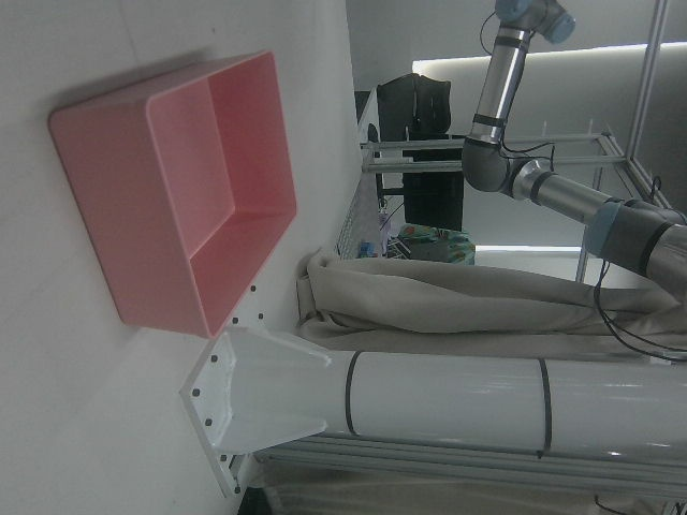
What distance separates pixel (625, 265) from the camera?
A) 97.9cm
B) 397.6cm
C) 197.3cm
A
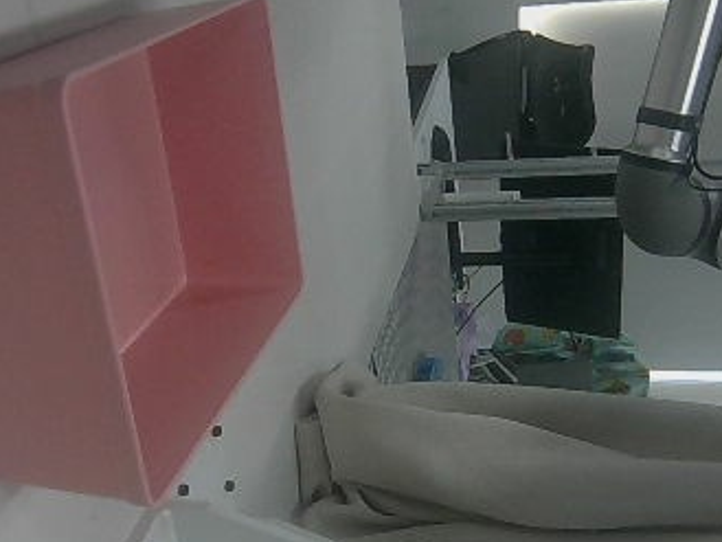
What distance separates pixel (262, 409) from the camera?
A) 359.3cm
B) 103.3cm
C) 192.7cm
B
